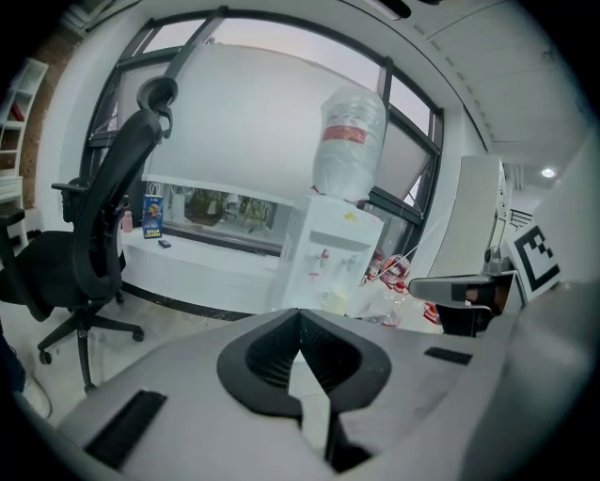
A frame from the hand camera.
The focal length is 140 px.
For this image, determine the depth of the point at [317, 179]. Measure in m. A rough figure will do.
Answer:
0.52 m.
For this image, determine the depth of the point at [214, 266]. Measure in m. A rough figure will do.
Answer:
0.71 m.
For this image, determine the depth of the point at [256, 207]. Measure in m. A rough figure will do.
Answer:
1.01 m.
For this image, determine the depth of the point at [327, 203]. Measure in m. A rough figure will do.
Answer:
0.41 m.
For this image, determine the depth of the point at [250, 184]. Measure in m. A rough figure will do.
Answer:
0.94 m.
